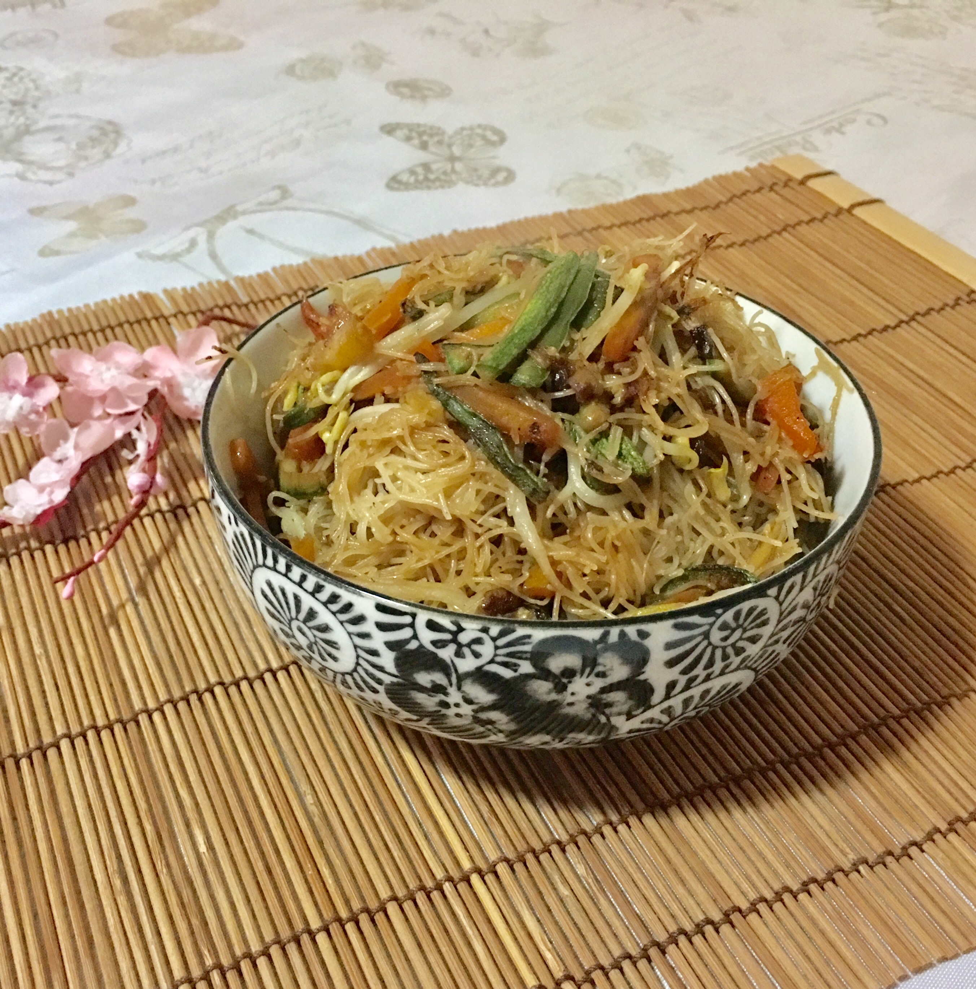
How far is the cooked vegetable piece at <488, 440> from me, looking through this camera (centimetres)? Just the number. 32.6
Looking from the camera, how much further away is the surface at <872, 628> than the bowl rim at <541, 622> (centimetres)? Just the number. 9.3
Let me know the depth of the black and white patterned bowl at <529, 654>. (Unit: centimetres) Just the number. 28.6
